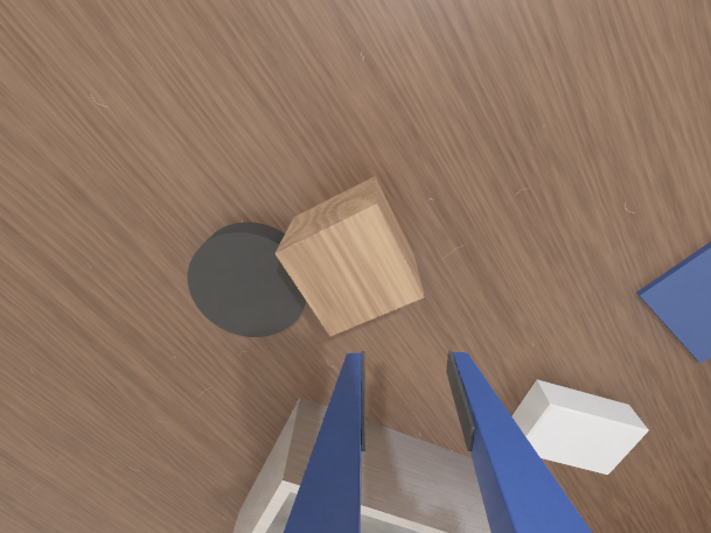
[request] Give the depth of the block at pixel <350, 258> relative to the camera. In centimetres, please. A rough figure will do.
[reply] 15
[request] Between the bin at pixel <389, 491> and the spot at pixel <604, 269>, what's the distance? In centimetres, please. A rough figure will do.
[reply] 16
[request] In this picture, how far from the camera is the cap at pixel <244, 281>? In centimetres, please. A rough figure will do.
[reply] 19
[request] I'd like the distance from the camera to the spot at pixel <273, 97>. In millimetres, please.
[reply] 167
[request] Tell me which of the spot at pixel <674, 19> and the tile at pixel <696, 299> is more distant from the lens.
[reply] tile at pixel <696, 299>
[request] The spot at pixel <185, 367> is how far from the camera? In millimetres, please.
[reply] 233
